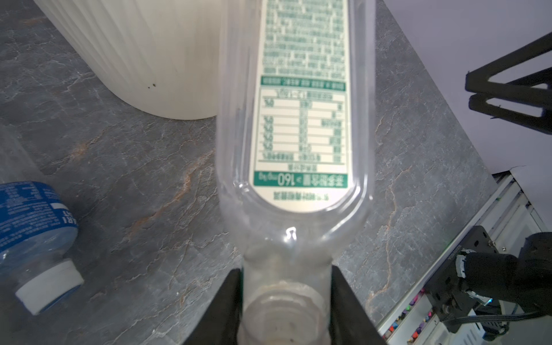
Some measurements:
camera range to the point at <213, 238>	22.9 centimeters
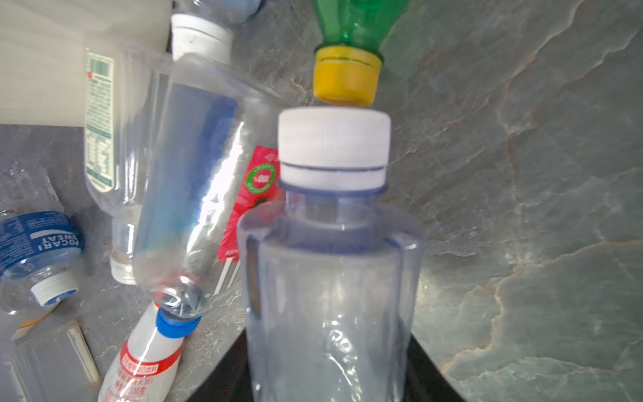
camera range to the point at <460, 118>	11.9 centimeters
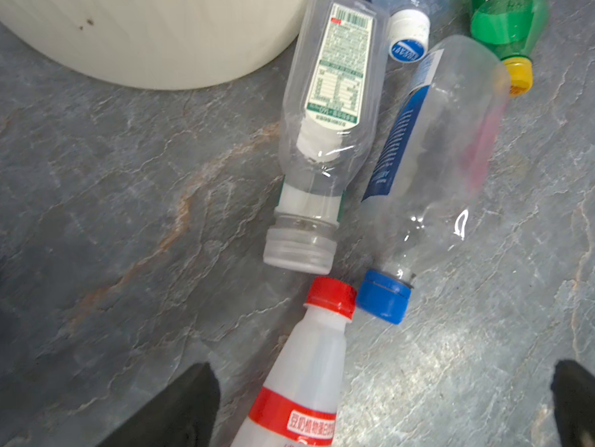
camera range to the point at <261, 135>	24.7 centimeters
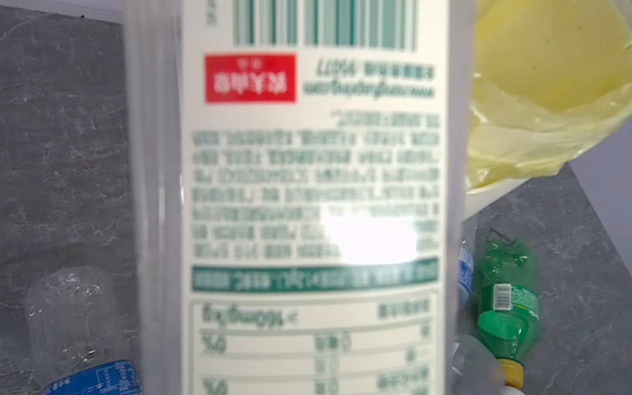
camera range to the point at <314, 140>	6.0 centimeters
